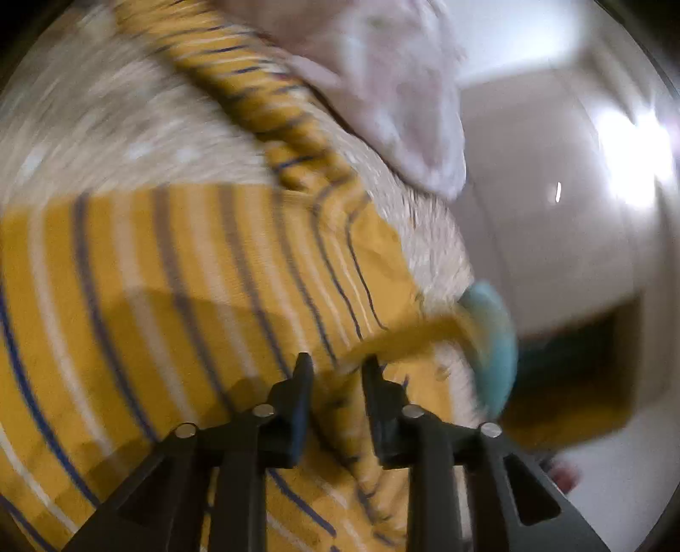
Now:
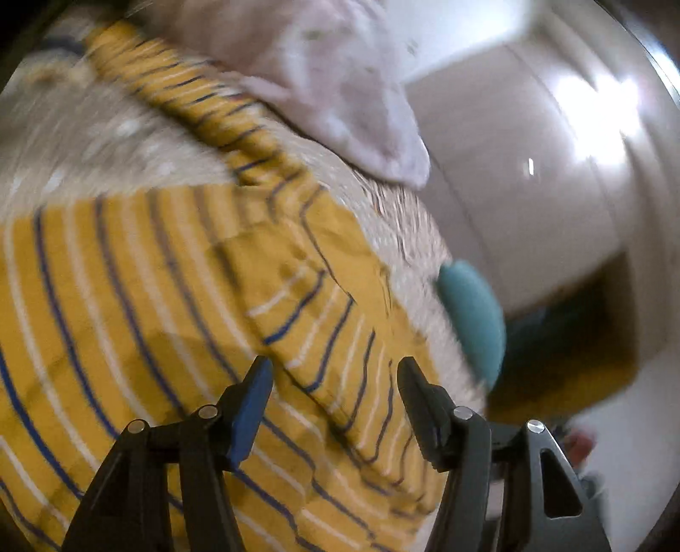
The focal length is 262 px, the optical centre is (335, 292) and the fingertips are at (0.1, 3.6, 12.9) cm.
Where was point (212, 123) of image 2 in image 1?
[252, 103]
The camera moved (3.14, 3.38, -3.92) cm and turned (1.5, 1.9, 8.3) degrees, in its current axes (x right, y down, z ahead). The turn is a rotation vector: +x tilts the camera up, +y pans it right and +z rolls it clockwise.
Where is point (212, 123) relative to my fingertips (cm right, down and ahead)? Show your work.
Same point in image 1: (252, 103)
Lens distortion: too large to triangulate
Depth by eye ≈ 18.1 cm
Right of the camera ≈ -11.1 cm
Down from the camera ≈ -15.3 cm
Offset = (right, down, depth) - fingertips = (-11.1, -15.3, 18.1) - (0.1, 3.6, 12.9) = (-11.2, -18.9, 5.2) cm
Would the fingertips close on that exact spot? no
